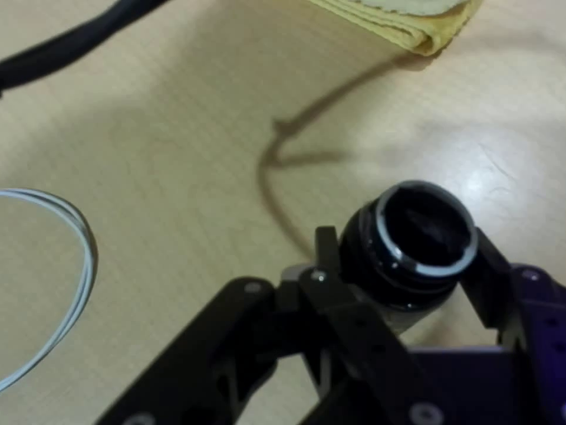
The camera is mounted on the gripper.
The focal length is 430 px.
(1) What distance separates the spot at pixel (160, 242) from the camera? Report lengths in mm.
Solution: The spot at pixel (160, 242) sits 285 millimetres from the camera.
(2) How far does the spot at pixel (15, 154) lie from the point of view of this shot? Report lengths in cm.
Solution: From the viewpoint of this photo, the spot at pixel (15, 154) is 31.2 centimetres away.
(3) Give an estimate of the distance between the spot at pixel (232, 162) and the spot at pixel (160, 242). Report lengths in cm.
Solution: The distance of the spot at pixel (232, 162) from the spot at pixel (160, 242) is about 7.1 centimetres.
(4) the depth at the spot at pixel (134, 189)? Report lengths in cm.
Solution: From where the picture was taken, the spot at pixel (134, 189) is about 29.8 centimetres away.
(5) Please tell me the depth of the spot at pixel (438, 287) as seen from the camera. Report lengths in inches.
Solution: The z-distance from the camera to the spot at pixel (438, 287) is 5.5 inches.
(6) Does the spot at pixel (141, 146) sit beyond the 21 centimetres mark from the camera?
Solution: yes
